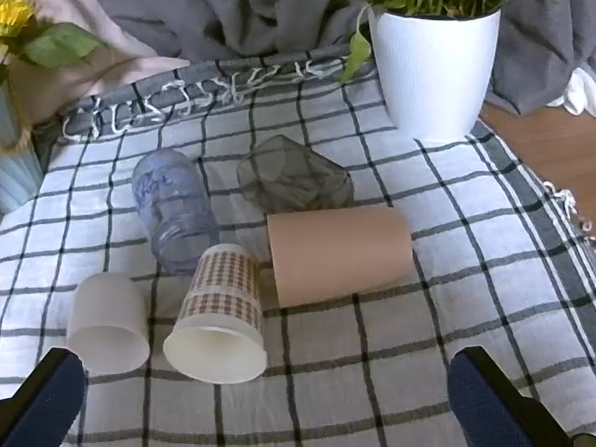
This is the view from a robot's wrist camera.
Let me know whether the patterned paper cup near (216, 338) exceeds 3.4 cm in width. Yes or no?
yes
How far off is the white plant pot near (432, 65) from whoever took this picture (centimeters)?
~39 cm
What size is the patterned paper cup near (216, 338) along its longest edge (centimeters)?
~10 cm
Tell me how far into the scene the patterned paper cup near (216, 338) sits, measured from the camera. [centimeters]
~30 cm
